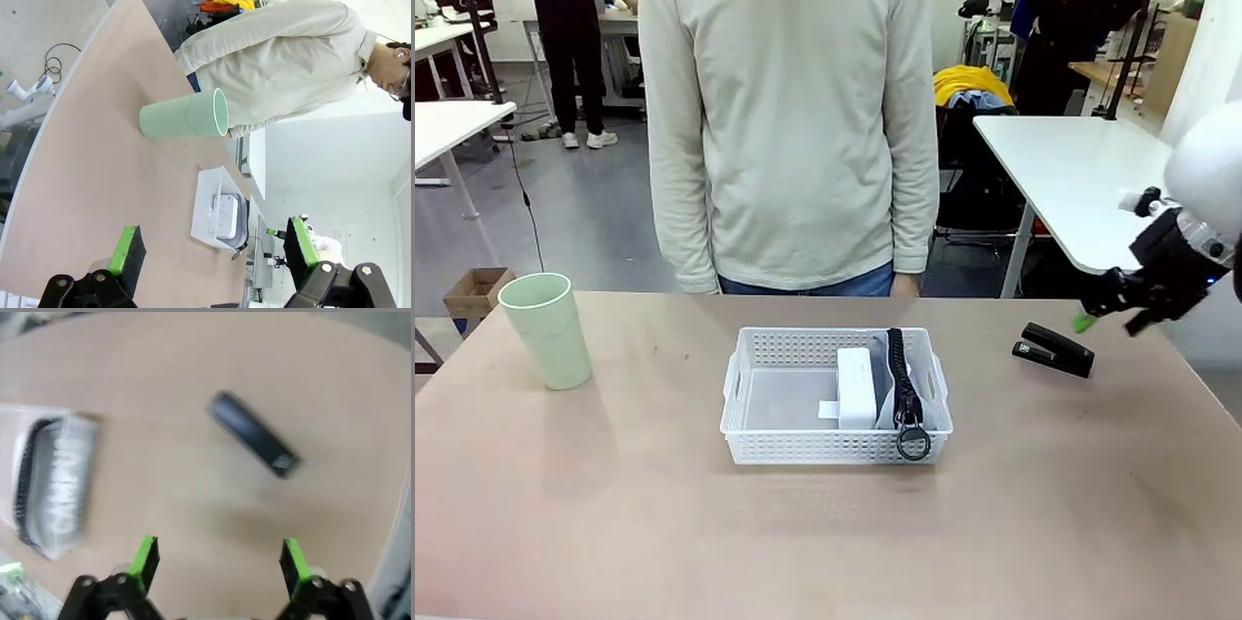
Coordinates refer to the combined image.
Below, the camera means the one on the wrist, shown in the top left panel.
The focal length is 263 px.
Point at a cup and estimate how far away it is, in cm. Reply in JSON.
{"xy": [183, 115], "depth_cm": 45.6}
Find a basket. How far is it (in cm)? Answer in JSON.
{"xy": [204, 195], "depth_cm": 72.1}
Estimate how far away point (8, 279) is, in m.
0.223
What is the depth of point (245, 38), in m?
0.709
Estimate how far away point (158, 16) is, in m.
2.452
